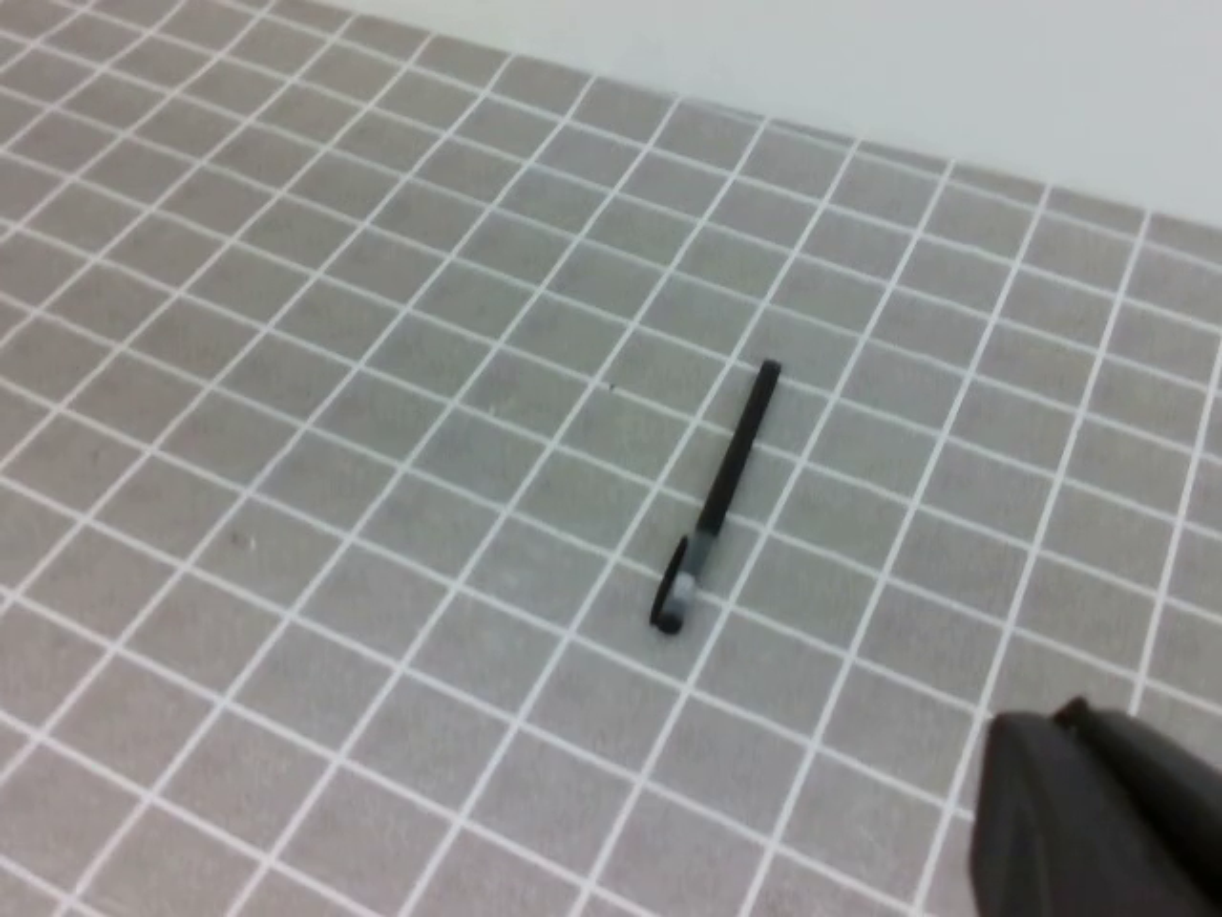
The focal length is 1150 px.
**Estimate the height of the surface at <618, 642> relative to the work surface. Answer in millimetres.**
0

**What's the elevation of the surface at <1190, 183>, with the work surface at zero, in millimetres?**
24

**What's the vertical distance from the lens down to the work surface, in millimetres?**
381

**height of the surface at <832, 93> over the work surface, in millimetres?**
25

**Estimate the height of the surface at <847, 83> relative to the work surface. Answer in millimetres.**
32

